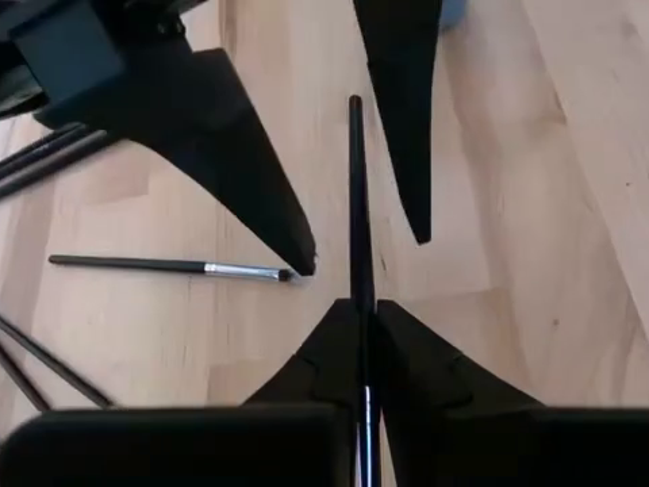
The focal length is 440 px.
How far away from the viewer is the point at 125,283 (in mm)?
238

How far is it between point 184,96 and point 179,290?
0.143 m

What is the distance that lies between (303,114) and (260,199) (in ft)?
0.486

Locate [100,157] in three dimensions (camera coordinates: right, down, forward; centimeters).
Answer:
(-14.4, -5.5, 28.1)

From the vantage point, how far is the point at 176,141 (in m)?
0.109

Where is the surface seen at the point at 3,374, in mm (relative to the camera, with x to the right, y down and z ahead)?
(-173, 70, 234)

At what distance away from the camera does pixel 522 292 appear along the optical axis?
0.186 meters

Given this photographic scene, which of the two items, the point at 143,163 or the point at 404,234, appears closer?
the point at 404,234

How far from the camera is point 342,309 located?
0.325ft

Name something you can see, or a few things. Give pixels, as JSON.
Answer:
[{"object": "paintbrush", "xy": [357, 203]}]

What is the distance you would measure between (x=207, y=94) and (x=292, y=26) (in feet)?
0.649

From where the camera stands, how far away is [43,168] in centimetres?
28.4

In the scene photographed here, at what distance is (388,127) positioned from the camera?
0.104m

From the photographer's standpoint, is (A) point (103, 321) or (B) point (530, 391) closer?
(B) point (530, 391)

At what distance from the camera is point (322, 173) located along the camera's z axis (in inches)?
9.24

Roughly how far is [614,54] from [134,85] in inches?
9.25

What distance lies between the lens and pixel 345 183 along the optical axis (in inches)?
9.02
